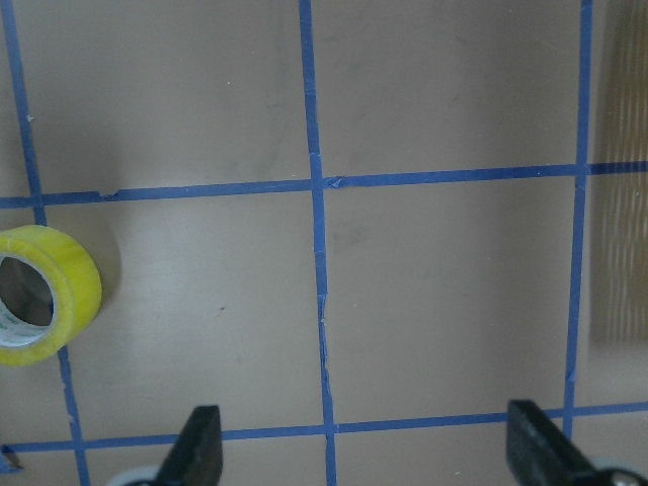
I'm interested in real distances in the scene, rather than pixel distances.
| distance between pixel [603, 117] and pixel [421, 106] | 6 inches. |
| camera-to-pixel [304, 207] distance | 17 inches. |
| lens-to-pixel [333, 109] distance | 16 inches. |
